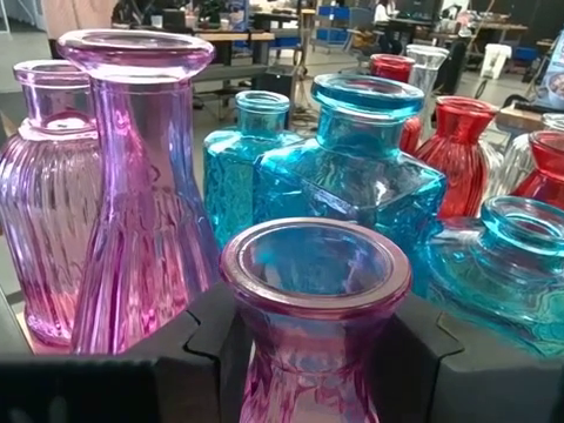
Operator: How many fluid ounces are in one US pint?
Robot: There are 16 US fluid ounces in one US pint.
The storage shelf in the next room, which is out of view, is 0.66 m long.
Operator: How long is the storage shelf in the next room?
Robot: 0.66 m
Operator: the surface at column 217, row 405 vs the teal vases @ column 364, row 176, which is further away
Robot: teal vases @ column 364, row 176
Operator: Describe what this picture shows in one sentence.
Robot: A gripper is positioned around a glass vase, with more glass vases standing behind it in a large workspace.
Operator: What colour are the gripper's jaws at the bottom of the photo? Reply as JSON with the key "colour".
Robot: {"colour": "black"}
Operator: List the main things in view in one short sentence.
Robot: There are several coloured glass vases, a gripper's jaws, and tables in the background.
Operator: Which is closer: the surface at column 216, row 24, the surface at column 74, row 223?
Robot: surface at column 74, row 223
